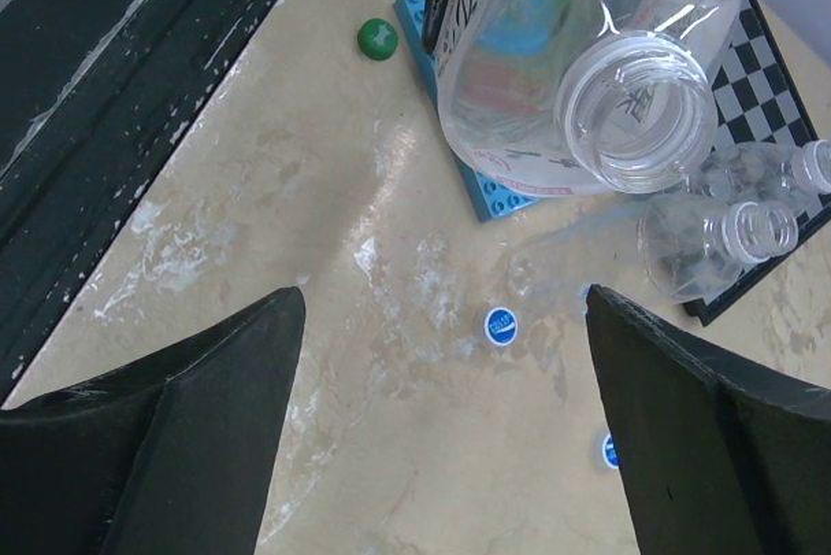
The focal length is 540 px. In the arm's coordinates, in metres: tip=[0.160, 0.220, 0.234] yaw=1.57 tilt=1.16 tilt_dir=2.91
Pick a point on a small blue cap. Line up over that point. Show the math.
Small blue cap: at (500, 322)
Spot straight below the gripper: (287, 332)
Offset right in the image: about 0.151 m
Offset up in the image: about 0.010 m
Image right, in the arm's axes = (cos(yaw), sin(yaw)) = (cos(1.57), sin(1.57)) = (0.001, 1.000)
Image up, in the arm's axes = (-sin(yaw), cos(yaw)) = (-1.000, 0.001)
Move = offset right * image right + offset up * image up = 0.151 * (0.001, 1.000) + 0.010 * (-1.000, 0.001) = (-0.010, 0.151) m
Target = tip + move = (0.160, 0.220) + (-0.010, 0.151) = (0.150, 0.371) m
Length of the move = sqrt((-0.010)^2 + 0.151^2) = 0.151 m
Lined up to begin with (within 0.02 m)? 0.151 >= 0.02, so no
